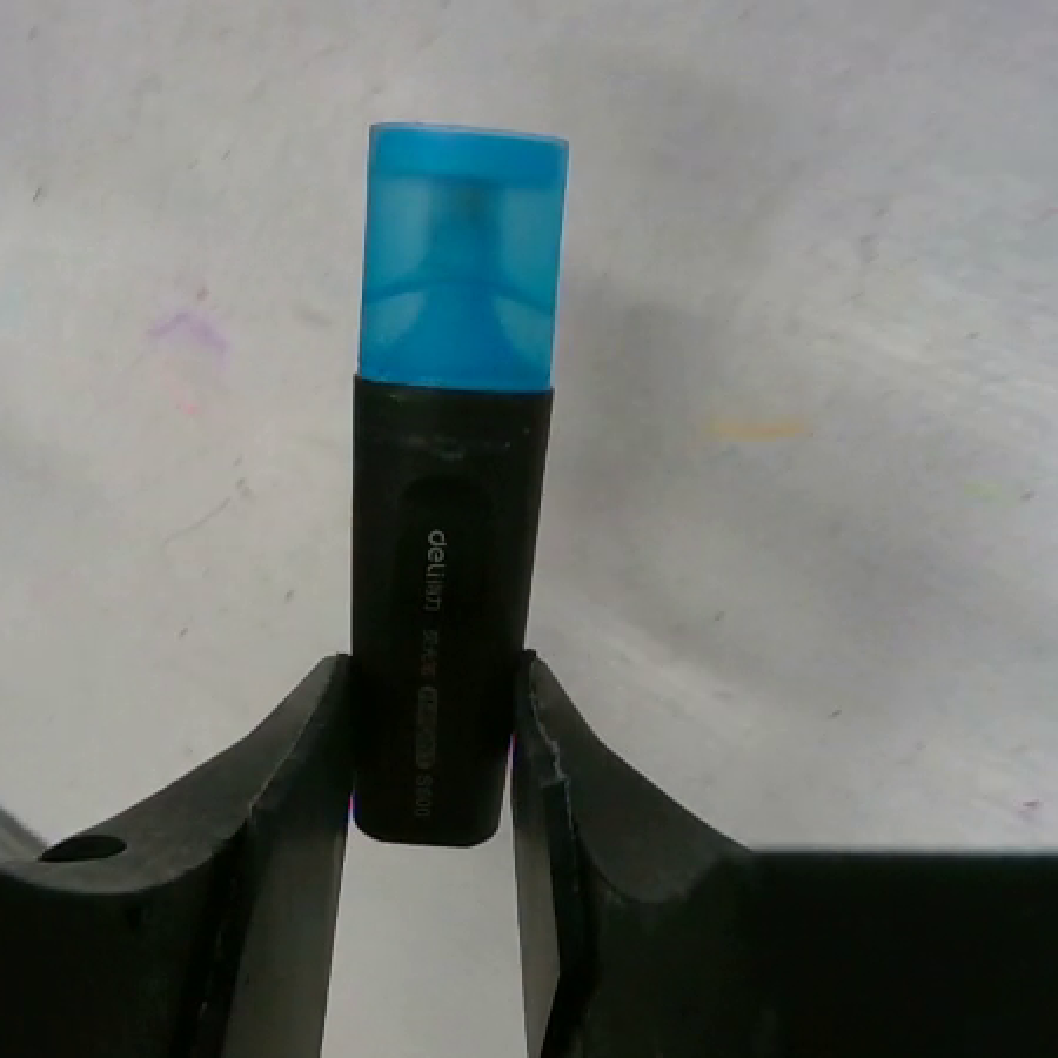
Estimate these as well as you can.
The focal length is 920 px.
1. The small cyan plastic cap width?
2.6 centimeters.
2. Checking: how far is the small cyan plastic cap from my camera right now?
11.5 centimeters.
